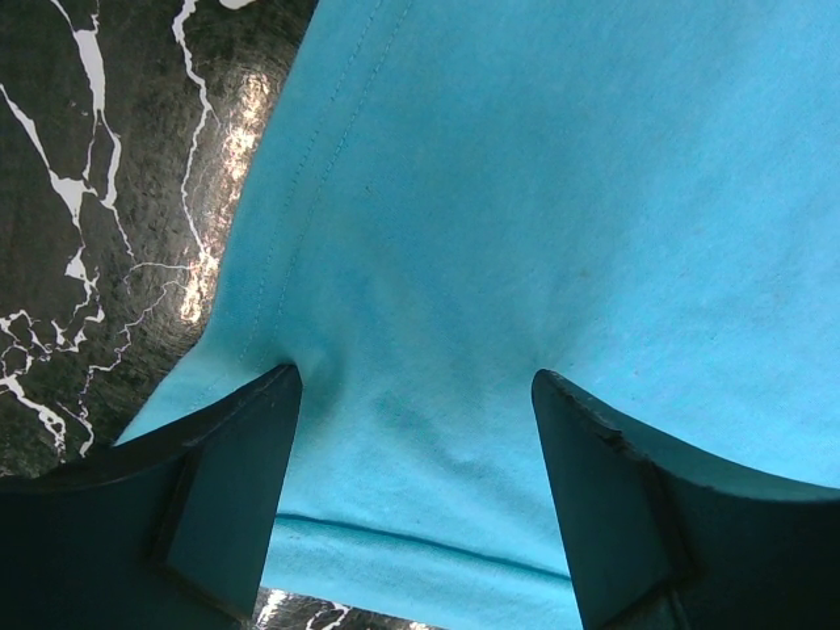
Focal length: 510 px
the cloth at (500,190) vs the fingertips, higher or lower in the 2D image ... higher
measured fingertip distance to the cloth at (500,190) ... 0.060 m
